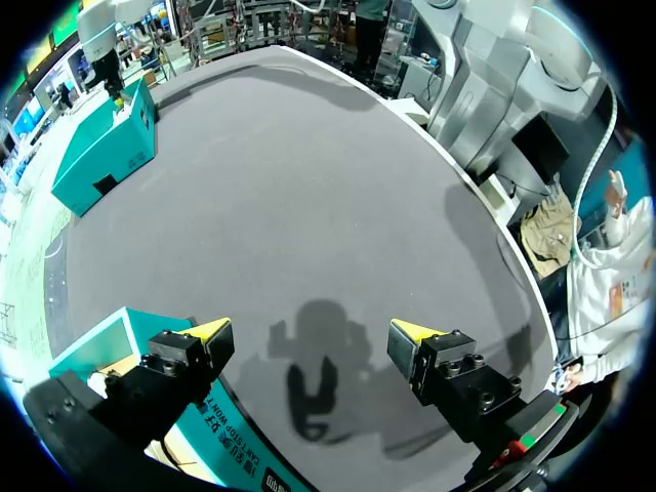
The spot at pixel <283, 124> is 0.0 cm above the tabletop.
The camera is 30.1 cm above the tabletop.
